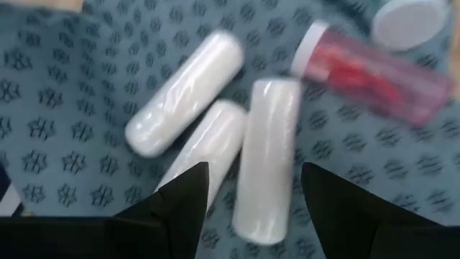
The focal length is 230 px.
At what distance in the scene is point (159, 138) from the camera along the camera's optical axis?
4.89 inches

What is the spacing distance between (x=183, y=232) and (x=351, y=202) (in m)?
0.051

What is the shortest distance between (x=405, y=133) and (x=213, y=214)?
0.113 meters

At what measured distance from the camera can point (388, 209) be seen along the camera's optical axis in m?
0.064

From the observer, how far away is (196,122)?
0.463 feet

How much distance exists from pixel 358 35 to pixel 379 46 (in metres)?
0.013

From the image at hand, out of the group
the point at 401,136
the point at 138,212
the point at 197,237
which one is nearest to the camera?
the point at 138,212

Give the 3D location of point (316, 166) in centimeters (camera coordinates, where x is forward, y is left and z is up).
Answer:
(9.9, -3.6, -1.5)

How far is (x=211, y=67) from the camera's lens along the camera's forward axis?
5.12 inches

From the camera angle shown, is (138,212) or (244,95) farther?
(244,95)

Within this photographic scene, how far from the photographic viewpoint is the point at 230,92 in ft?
0.484

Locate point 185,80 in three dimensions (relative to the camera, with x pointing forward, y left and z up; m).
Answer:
(0.128, 0.025, 0.028)

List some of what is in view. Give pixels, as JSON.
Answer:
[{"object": "pink-red tube", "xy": [366, 68]}]

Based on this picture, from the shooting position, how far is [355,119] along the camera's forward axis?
12.7 cm

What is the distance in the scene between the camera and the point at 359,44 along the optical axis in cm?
12.9

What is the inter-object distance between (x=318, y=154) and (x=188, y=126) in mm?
77

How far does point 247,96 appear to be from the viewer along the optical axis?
145 millimetres

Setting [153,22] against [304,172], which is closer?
[304,172]
